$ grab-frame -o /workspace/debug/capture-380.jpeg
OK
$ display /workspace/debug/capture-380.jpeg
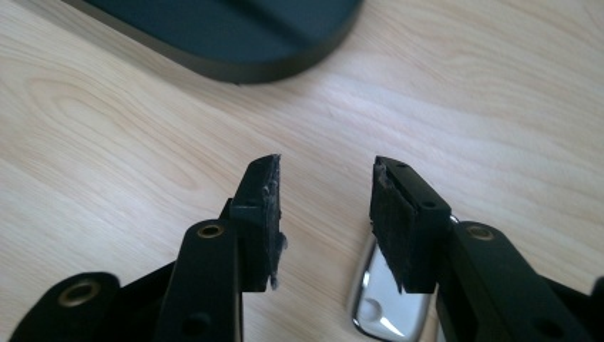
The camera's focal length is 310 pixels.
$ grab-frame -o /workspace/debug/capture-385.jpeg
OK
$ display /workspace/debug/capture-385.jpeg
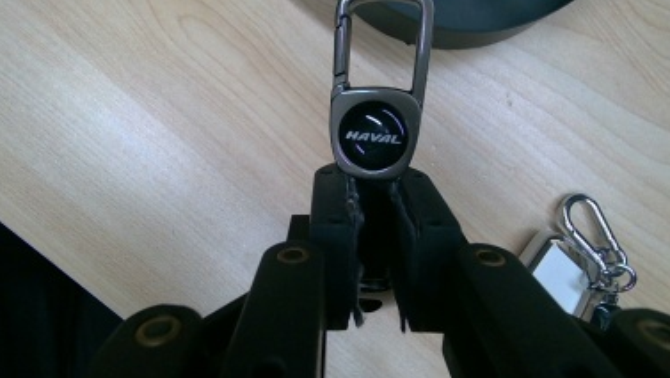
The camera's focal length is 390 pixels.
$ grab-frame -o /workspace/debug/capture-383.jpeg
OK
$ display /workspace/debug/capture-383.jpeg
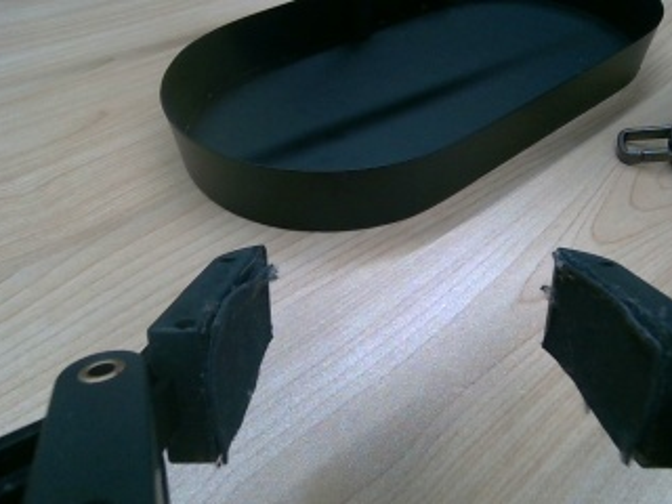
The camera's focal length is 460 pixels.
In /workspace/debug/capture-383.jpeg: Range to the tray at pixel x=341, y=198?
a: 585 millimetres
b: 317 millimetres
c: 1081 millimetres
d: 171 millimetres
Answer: d
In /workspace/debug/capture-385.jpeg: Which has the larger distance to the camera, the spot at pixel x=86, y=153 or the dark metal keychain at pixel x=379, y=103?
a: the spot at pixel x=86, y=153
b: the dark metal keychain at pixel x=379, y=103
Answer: a
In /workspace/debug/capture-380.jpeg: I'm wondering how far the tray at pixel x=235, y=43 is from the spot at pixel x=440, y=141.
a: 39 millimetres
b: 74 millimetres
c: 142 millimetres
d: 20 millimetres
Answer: c
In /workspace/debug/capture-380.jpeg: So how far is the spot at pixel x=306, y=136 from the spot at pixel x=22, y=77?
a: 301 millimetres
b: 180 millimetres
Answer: b
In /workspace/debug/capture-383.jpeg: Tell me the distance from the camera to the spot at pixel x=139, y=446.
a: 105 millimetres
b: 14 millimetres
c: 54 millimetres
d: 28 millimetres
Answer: c
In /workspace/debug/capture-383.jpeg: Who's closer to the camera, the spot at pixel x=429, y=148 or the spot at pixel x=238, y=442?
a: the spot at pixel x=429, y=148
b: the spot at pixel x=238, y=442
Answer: b
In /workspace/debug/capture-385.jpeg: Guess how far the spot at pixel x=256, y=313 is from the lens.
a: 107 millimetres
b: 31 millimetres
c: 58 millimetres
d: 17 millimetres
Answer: c
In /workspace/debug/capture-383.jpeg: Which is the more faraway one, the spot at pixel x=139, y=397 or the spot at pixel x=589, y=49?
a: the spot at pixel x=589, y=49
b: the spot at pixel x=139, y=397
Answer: a
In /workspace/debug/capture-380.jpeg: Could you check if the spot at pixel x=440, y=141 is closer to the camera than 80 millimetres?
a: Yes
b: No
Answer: b
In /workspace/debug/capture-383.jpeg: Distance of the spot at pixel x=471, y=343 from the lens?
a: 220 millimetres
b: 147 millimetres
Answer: b
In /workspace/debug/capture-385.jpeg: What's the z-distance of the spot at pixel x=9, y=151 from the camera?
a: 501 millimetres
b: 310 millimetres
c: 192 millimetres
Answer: c
